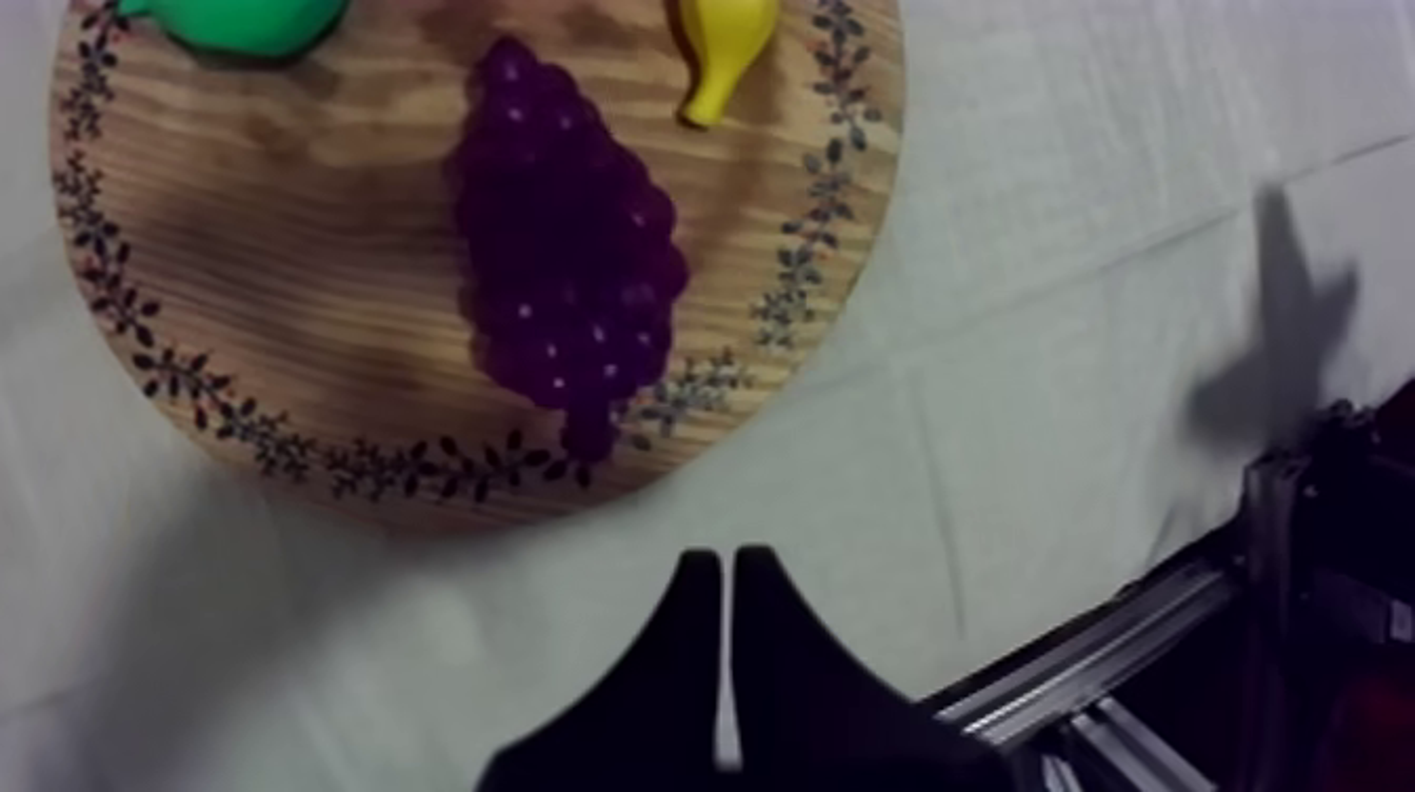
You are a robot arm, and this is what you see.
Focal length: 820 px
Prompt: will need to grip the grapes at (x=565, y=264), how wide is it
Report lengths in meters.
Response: 0.063 m

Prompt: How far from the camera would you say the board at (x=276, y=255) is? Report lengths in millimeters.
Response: 258 mm

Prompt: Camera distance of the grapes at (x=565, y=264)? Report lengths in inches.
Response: 9.1 in

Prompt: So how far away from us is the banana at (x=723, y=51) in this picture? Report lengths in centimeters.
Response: 25.9 cm

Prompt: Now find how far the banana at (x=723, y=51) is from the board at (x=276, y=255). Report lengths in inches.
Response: 6.8 in

